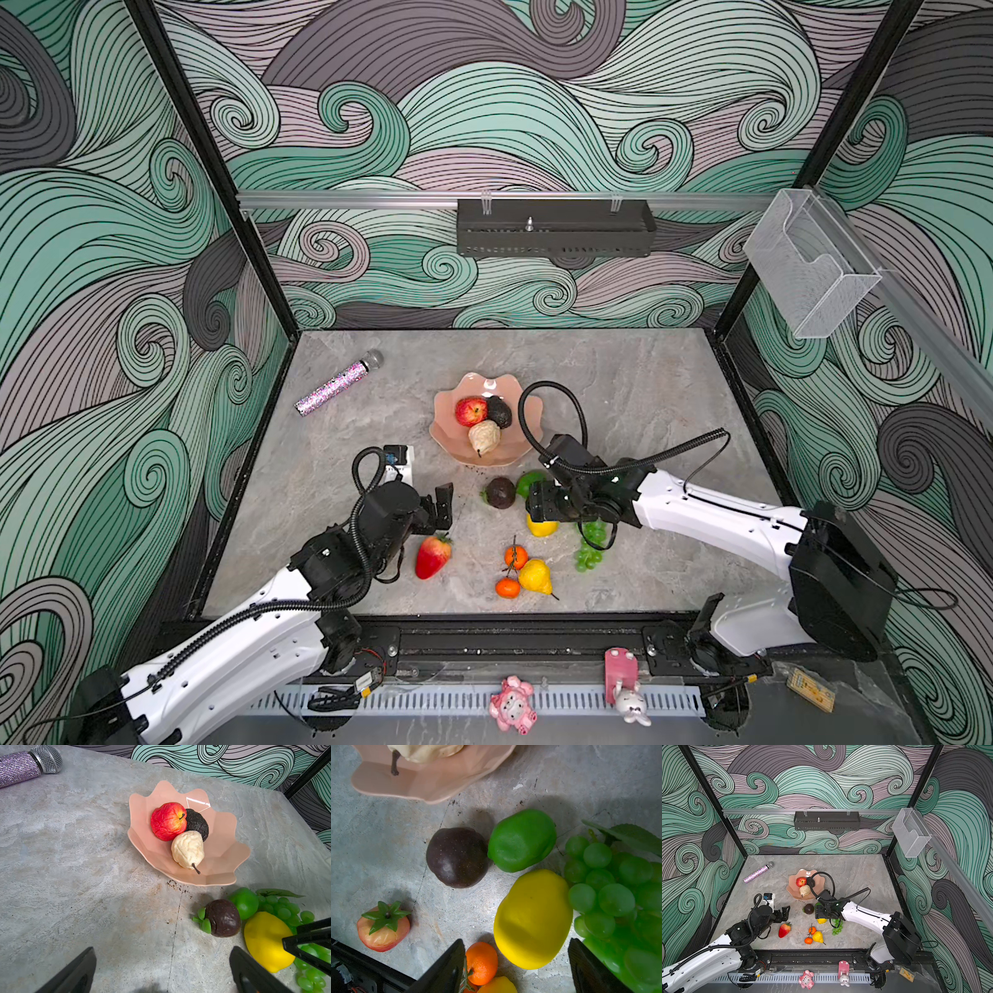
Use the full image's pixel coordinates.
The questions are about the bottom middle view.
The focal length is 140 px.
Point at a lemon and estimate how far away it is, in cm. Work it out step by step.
Position in the image: (533, 916)
Edges: (509, 960), (561, 876)
Size in pixels = sqrt((561 - 509)**2 + (960 - 876)**2) = 99 px
Physical size ~ 7.9 cm
Distance from the camera = focal length * physical size / size in pixels = 140 * 7.9 / 99 = 11.2 cm
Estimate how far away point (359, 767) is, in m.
0.140
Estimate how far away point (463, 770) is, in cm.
14.6
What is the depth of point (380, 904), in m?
0.193
